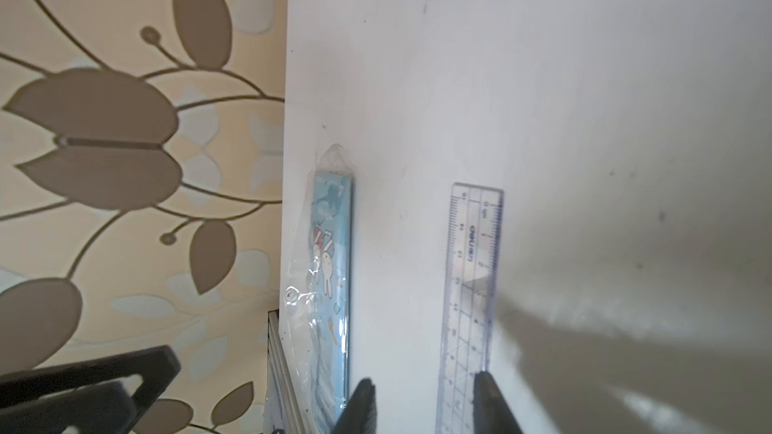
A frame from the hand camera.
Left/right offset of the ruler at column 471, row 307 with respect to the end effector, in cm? 1.9 cm right.
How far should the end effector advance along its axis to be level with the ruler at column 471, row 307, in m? 0.031 m.
